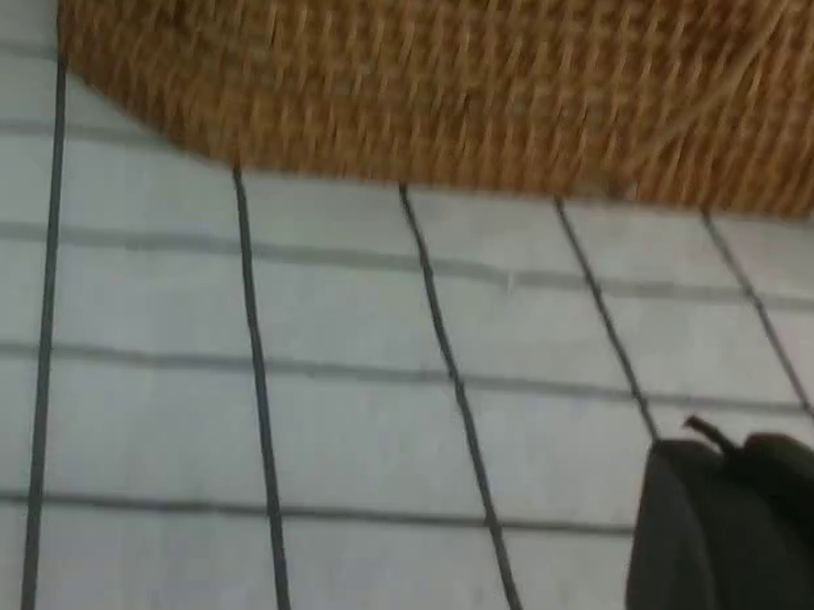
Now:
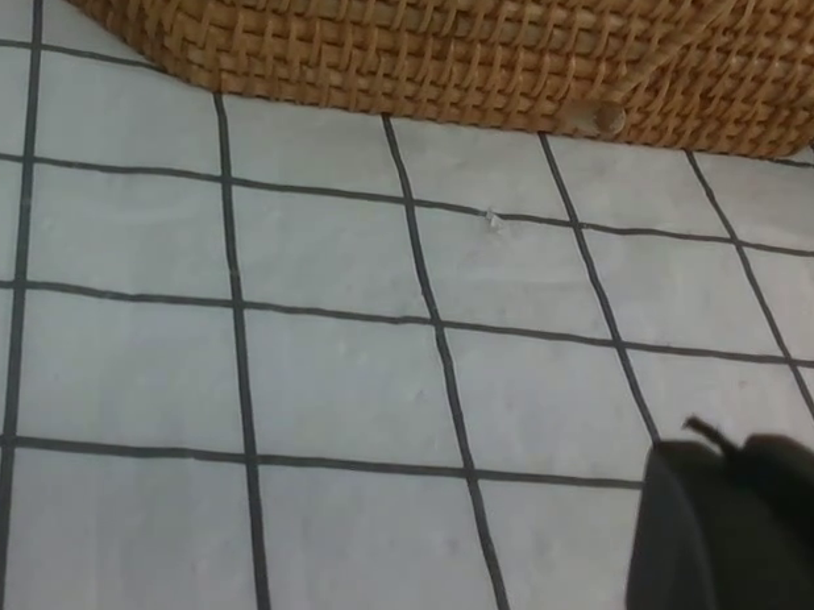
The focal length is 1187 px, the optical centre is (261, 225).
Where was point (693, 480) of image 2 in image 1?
on the gripper
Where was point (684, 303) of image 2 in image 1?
[704, 358]
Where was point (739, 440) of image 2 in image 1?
on the gripper
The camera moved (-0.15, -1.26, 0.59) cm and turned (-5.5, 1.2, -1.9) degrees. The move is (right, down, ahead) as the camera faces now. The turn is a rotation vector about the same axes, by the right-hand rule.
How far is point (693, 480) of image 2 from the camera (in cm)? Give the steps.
Same point in image 1: it moves with the camera, so can't triangulate
Estimated depth ~ 10.5 cm
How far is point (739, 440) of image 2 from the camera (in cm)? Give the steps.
Same point in image 1: it moves with the camera, so can't triangulate
Estimated depth ~ 28.7 cm
